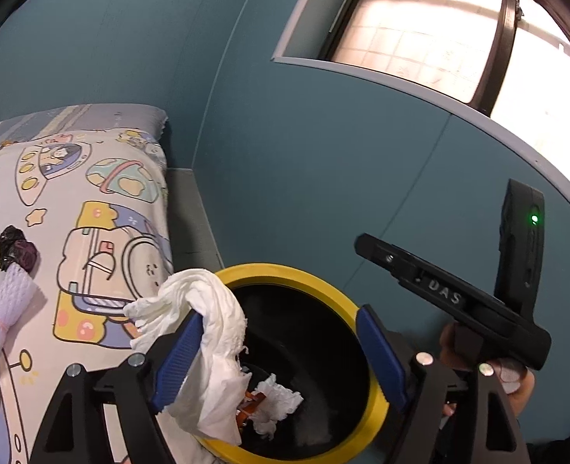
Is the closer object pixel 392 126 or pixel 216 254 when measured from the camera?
pixel 392 126

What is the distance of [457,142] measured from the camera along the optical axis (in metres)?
0.263

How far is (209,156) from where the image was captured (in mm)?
1263

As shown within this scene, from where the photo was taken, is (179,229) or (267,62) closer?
(267,62)

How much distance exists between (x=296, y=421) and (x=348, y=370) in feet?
0.494

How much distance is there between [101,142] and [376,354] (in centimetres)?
72.0

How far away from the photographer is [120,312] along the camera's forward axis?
0.696ft

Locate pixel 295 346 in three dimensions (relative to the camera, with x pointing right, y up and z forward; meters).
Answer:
(0.018, -0.196, 0.377)

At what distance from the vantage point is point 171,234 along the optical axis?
41.89 inches

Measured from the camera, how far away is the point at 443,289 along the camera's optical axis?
0.372ft

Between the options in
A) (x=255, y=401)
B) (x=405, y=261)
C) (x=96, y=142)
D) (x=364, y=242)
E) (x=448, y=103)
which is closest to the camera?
(x=405, y=261)

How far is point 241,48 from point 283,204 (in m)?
0.970

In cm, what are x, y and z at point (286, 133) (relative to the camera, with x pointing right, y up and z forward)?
(0.6, 27.4, 62.6)

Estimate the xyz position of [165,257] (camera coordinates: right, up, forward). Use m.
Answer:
(-0.211, -0.043, 0.385)

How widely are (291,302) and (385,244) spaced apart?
0.213 metres

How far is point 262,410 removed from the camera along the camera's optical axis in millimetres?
330

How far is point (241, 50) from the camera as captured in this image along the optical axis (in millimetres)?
956

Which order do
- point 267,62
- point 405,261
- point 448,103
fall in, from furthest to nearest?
point 267,62 → point 448,103 → point 405,261

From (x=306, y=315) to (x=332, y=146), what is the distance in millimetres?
345

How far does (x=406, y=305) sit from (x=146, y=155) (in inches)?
27.76

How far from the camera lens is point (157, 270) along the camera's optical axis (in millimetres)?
313

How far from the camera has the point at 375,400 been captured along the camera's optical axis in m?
0.217
